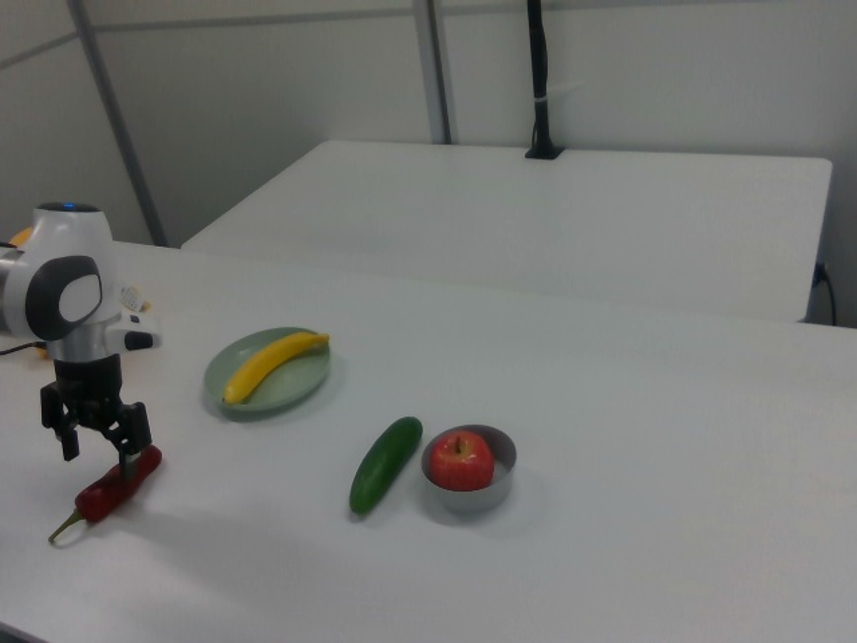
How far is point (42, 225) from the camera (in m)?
0.884
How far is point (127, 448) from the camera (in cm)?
101.7
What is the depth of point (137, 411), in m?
1.002
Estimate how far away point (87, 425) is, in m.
1.025
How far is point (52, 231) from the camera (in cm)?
88.1
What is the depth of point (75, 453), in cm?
107.4
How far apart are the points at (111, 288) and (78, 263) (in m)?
0.086
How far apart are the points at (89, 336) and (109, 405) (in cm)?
10.0
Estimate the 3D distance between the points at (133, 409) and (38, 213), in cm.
25.7
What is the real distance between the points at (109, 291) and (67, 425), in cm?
19.9
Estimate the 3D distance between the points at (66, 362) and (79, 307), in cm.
13.3
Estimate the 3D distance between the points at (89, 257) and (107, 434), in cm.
23.4
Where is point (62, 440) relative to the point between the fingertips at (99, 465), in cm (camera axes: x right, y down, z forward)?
-4.6, -3.4, -0.6
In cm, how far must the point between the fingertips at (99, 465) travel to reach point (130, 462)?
6.2
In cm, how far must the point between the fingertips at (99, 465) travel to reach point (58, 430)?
6.9
